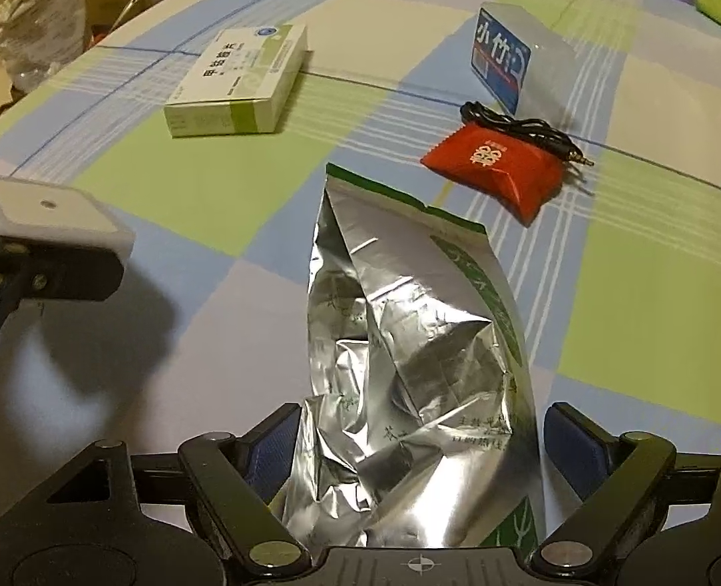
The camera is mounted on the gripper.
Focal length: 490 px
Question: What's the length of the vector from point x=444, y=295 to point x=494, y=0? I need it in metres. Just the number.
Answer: 0.449

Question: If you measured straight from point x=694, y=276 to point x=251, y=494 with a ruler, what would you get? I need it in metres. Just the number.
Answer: 0.233

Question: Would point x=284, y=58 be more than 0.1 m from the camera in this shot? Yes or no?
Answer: Yes

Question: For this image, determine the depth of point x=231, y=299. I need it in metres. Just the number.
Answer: 0.213

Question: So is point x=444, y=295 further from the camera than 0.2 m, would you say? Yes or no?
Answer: No

